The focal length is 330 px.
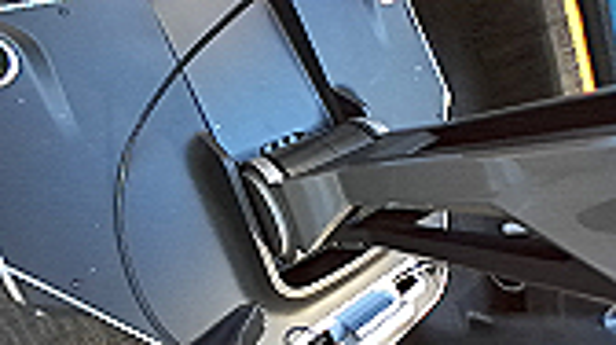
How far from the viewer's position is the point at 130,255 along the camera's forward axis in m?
0.352

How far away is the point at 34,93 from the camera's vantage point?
314 mm

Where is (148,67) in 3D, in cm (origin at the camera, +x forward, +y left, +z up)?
(36.3, 17.2, 12.6)

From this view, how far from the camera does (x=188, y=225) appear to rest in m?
0.378

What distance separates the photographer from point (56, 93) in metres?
0.324

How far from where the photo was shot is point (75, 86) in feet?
1.087

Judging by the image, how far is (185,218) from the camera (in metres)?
0.376

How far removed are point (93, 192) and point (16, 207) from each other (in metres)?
0.063

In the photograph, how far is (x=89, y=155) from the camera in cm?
33.6

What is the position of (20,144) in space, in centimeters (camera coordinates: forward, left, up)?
(30.8, 26.7, 3.5)

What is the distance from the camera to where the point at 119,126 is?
0.349m

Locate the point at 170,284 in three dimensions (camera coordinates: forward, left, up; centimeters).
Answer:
(36.8, 14.9, -11.5)

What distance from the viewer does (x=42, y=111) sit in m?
0.317
